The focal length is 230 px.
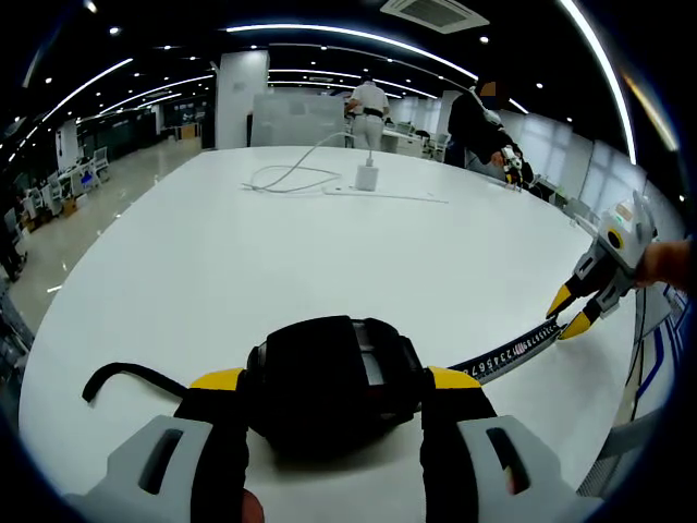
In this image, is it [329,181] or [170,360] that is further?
[329,181]

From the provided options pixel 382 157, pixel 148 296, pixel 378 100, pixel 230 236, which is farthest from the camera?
pixel 378 100

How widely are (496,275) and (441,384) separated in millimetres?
273

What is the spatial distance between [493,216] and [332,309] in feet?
1.74

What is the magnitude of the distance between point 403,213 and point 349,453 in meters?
0.38

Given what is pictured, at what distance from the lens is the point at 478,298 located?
239 millimetres

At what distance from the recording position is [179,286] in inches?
7.75

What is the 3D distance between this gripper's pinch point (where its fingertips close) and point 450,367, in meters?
0.09

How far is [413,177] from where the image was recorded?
2.173ft

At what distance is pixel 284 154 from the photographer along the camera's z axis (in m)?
0.73

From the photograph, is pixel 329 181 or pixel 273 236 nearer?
pixel 273 236

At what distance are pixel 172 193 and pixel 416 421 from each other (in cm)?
57.7

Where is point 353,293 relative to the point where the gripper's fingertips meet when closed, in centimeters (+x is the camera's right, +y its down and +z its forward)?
(0.7, -3.1, 10.9)

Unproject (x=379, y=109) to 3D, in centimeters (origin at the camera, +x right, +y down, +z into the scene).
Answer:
(41.7, -178.3, 217.9)

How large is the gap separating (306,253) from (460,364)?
0.20 metres

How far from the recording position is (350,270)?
252 millimetres

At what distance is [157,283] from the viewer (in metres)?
0.19

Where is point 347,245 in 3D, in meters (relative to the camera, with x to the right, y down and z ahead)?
(0.006, -0.025, 0.293)

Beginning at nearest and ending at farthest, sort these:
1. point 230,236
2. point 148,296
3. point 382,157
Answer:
point 148,296 → point 230,236 → point 382,157

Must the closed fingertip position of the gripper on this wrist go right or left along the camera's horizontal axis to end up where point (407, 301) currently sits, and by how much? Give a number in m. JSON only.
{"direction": "right", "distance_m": 0.062}

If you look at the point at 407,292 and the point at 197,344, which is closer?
the point at 197,344

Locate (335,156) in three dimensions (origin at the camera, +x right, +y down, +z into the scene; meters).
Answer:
(-0.025, -0.393, 0.766)

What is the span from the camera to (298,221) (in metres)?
0.33

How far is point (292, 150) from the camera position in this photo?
0.80 meters

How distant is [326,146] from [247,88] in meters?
3.66

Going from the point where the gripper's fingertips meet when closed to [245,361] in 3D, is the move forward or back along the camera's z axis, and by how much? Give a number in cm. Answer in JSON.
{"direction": "forward", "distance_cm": 3.5}

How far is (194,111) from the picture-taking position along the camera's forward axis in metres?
3.36
